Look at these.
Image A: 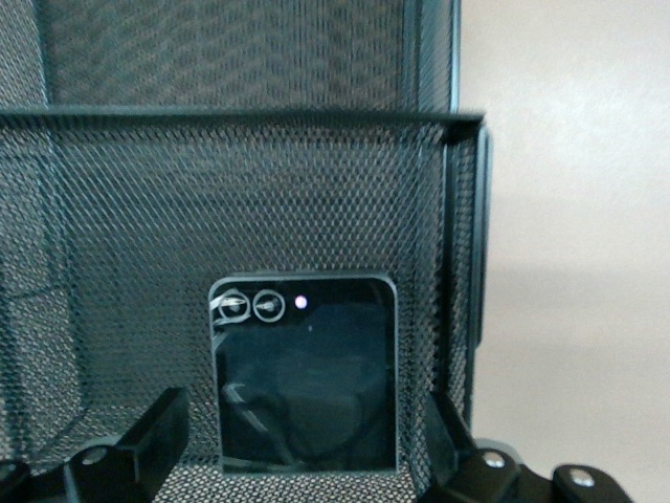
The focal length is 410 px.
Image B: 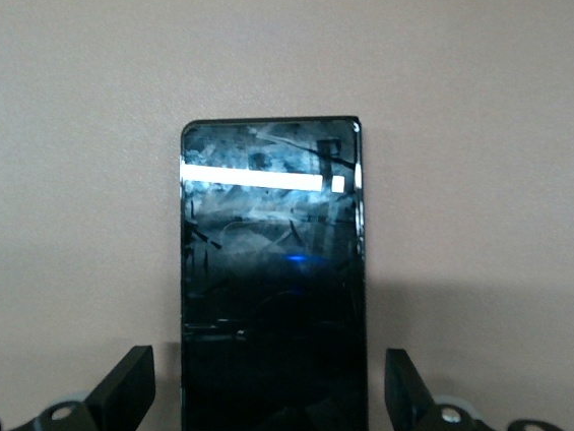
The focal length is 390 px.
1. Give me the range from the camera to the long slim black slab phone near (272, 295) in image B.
I'd estimate 0.152 meters.
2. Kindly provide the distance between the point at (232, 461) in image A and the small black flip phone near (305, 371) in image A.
Best guess: 0.049 meters.
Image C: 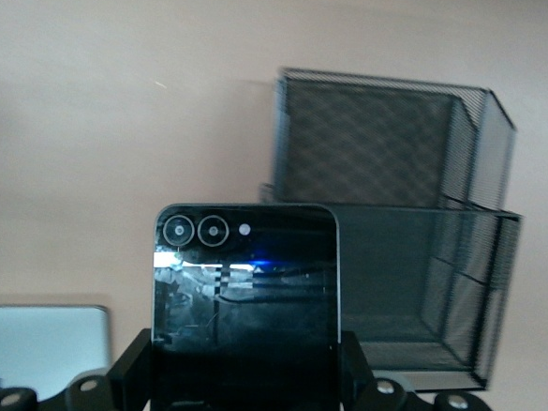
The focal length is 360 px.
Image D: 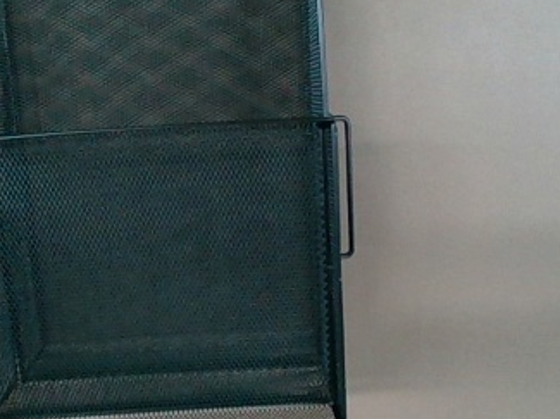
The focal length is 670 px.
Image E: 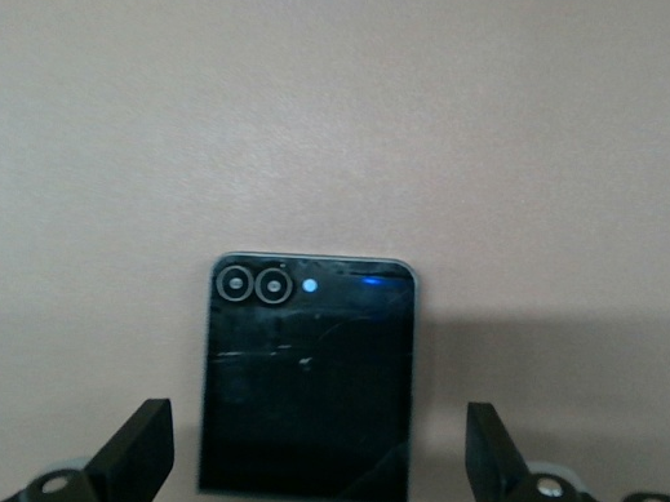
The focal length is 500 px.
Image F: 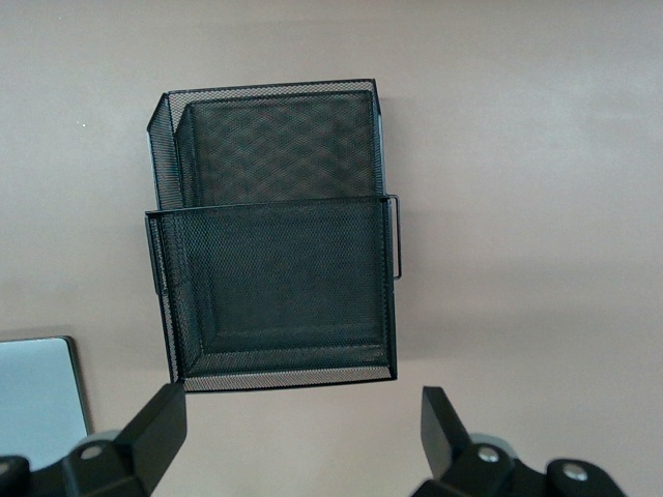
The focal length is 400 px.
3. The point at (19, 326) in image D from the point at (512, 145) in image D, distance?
0.426 meters
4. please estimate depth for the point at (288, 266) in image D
0.566 meters.
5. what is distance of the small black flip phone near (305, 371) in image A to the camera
Estimated at 0.157 meters.
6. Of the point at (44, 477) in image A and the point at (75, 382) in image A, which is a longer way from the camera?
The point at (75, 382) in image A is the farther one.
